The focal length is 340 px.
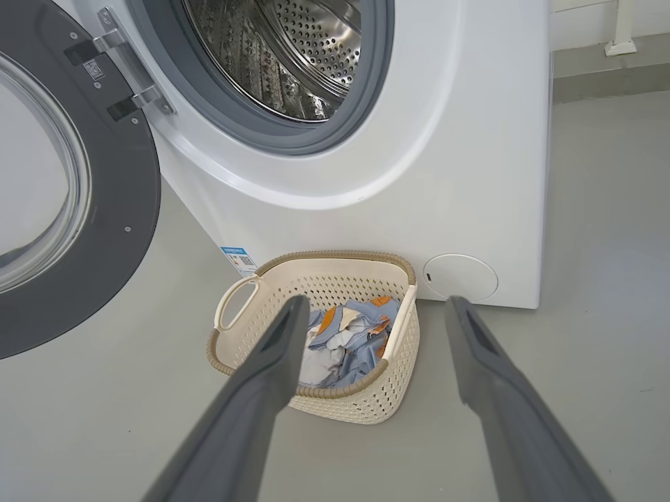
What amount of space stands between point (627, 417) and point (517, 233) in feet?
0.784

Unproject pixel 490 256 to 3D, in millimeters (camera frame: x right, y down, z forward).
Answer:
(200, 8, 430)

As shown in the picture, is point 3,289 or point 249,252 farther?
point 249,252

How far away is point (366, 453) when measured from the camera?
436mm

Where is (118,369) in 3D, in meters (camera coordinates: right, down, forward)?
(-0.452, 0.249, 0.759)

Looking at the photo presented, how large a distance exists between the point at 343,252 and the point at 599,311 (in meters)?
0.375

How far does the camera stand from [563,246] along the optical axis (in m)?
0.548

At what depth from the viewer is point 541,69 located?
26.6cm

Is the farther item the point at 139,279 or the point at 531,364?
the point at 139,279

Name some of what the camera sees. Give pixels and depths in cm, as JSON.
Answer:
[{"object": "washing machine door", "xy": [125, 210], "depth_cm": 49.2}, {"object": "drum", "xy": [283, 56], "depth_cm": 61.9}, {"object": "hinge", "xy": [130, 104], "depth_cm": 47.1}]

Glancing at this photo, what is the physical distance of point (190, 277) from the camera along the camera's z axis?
36.59 inches

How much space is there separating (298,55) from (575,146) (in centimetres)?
62.5

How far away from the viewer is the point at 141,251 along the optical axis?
1.712 ft

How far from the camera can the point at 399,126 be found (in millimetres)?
376

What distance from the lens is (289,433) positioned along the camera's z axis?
49.7 centimetres

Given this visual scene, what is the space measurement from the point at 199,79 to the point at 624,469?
0.678m

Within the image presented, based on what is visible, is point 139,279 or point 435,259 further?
point 139,279

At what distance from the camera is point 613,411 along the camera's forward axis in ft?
1.186
